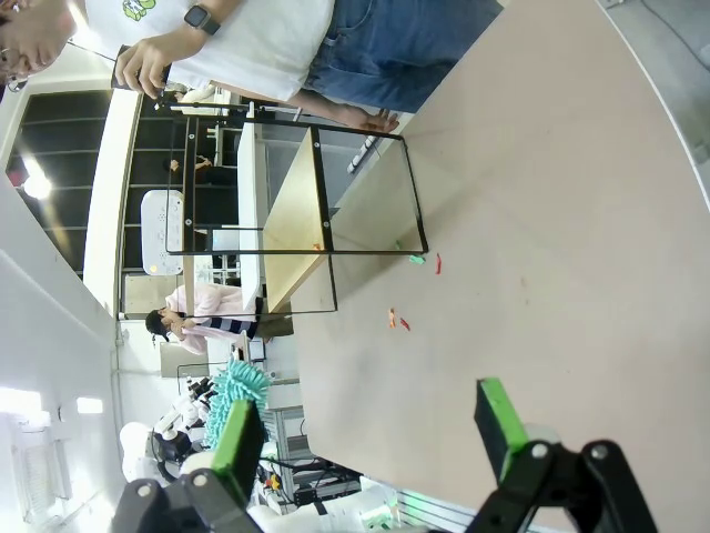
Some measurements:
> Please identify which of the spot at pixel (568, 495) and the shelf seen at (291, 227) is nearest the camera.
The spot at pixel (568, 495)
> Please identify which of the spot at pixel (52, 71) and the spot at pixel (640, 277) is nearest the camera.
The spot at pixel (640, 277)
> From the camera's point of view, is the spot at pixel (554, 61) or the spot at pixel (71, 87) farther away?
The spot at pixel (71, 87)
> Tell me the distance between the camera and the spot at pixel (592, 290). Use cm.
~32.4 centimeters
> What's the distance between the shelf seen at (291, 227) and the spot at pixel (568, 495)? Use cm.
~61.1 centimeters
